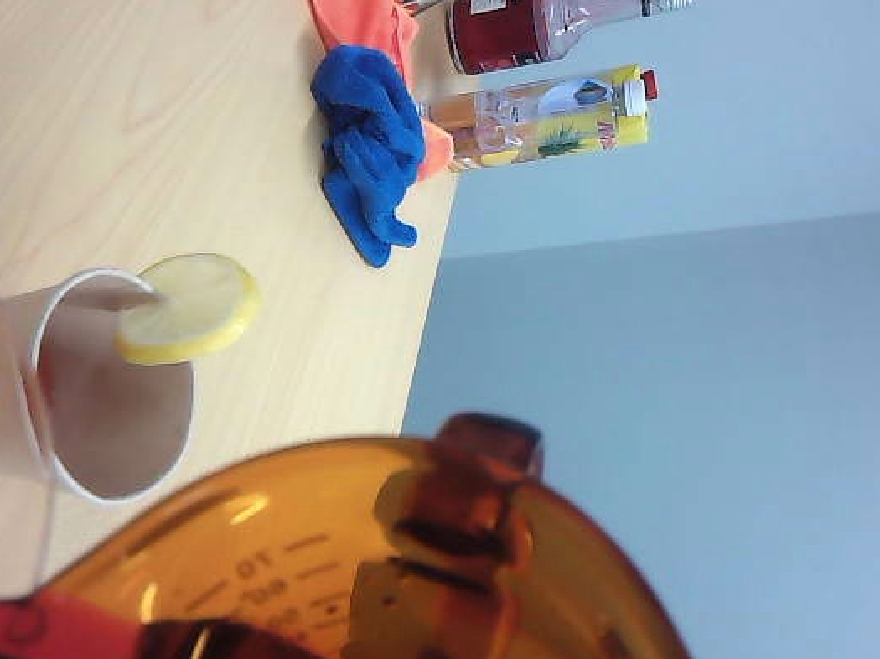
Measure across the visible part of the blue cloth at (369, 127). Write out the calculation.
Actual size ≈ 17.4 cm
Endpoints: (361, 47), (384, 263)
Size in pixels = √((384 - 361)² + (263 - 47)²) = 217 px
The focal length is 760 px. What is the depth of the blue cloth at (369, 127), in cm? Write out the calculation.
Distance from the camera = focal length · actual size / size in pixels = 760 · 17.4 / 217 = 60.9 cm
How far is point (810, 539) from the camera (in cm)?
168.3
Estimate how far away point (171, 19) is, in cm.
43.4
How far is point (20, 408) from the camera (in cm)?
21.9
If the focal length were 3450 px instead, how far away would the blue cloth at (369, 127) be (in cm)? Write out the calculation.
Distance from the camera = focal length · actual size / size in pixels = 3450 · 17.4 / 217 = 276.6 cm
